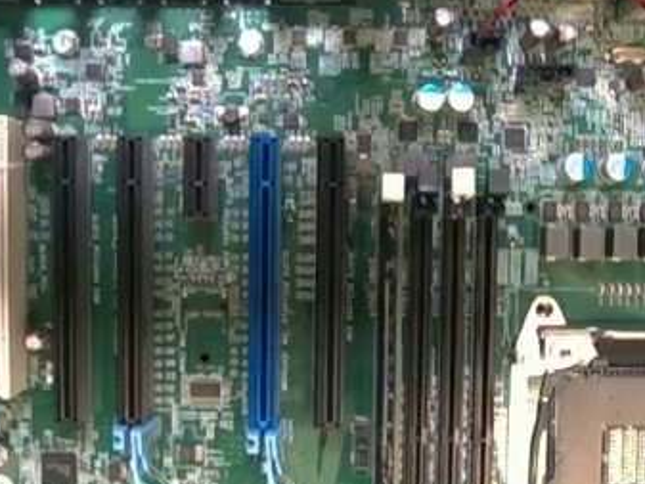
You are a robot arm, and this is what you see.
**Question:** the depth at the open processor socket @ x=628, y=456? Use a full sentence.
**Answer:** The z-distance from the camera to the open processor socket @ x=628, y=456 is 241 millimetres.

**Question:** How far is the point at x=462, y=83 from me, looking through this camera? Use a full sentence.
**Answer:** From the lens, the point at x=462, y=83 is about 240 millimetres away.

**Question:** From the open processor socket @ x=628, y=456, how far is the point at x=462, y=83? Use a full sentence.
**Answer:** The real-world distance between the open processor socket @ x=628, y=456 and the point at x=462, y=83 is approximately 131 millimetres.

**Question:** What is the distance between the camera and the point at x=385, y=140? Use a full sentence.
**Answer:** From the lens, the point at x=385, y=140 is about 241 millimetres away.

